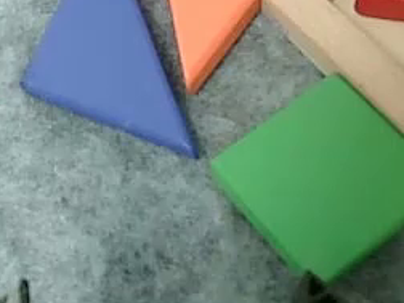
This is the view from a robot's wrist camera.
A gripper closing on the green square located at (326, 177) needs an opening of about 3.6 centimeters.
